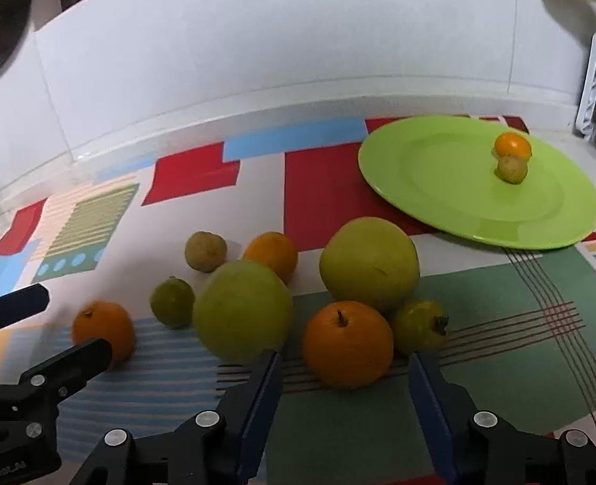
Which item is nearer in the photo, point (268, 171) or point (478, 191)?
point (478, 191)

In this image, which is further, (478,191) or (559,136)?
(559,136)

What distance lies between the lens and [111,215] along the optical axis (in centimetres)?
30.6

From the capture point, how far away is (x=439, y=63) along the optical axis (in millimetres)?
314

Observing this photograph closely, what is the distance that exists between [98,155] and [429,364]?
1.424 ft

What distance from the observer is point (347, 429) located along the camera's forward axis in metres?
0.125

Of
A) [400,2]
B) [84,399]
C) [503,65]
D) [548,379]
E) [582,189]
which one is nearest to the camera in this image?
[548,379]

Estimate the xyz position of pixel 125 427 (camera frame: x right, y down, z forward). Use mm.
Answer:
(-97, 95, 137)

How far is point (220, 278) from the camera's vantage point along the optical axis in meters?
0.143

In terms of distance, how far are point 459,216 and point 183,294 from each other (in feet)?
0.608

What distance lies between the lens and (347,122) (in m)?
0.341

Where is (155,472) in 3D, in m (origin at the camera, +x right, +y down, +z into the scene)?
(-0.037, 0.053, 0.059)

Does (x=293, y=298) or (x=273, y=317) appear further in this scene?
(x=293, y=298)

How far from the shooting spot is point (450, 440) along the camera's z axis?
0.057 m

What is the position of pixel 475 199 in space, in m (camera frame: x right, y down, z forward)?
(0.137, -0.036, 0.227)

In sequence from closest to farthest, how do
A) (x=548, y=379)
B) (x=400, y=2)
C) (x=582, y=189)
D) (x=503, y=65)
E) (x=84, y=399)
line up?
(x=548, y=379), (x=84, y=399), (x=582, y=189), (x=400, y=2), (x=503, y=65)

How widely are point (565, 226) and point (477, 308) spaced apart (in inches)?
4.15

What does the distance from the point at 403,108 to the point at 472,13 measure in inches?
6.01

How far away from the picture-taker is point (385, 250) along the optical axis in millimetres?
147

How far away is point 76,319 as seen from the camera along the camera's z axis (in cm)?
15.6

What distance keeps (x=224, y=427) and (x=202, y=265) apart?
0.144 meters

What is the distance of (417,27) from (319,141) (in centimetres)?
17.5

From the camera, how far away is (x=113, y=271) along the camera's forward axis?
0.775 ft
